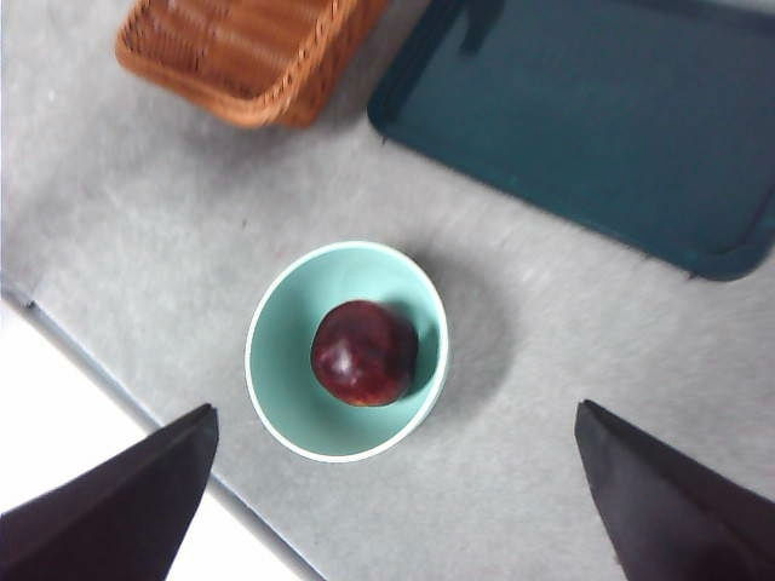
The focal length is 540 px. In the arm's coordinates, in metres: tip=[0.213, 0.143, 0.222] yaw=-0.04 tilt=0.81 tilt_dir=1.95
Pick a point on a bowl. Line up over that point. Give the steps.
Bowl: pixel (288, 408)
Going straight down, the gripper lands at: (538, 464)
Error right in the image ≈ -0.134 m
Error up in the image ≈ 0.030 m
Image right, in the arm's axes = (cos(yaw), sin(yaw)) = (cos(-0.04), sin(-0.04)) = (0.999, -0.040)
Image up, in the arm's axes = (-sin(yaw), cos(yaw)) = (0.040, 0.999)
Move = error right × image right + error up × image up = -0.134 × (0.999, -0.040) + 0.030 × (0.040, 0.999) = (-0.133, 0.035) m
Target = tip + move = (0.213, 0.143) + (-0.133, 0.035) = (0.080, 0.178) m
Distance to move = √((-0.133)² + 0.035²) = 0.138 m
Lined up to begin with (within 0.02 m)? 0.138 ≥ 0.02, so no
